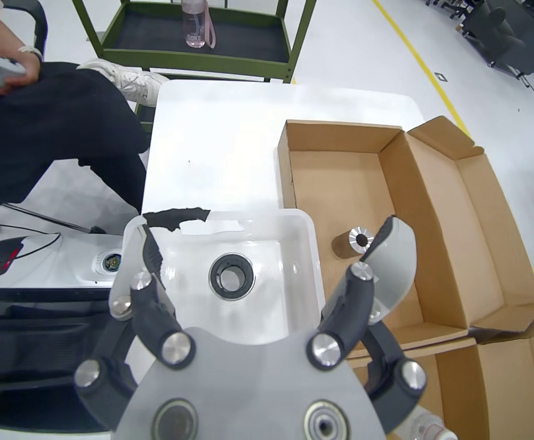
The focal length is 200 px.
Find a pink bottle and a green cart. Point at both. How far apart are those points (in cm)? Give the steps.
Pink bottle: pixel (195, 24), depth ≈ 66.5 cm
Green cart: pixel (192, 54), depth ≈ 62.9 cm
Offset in the image plane ≈ 14.4 cm
Depth offset = 66.5 - 62.9 = 3.6 cm
Total distance = √(offset in the image plane² + depth offset²) = √(14.4² + 3.6²) = 14.8 cm
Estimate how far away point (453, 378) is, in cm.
23.6
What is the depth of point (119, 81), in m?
0.481
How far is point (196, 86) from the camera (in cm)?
40.2
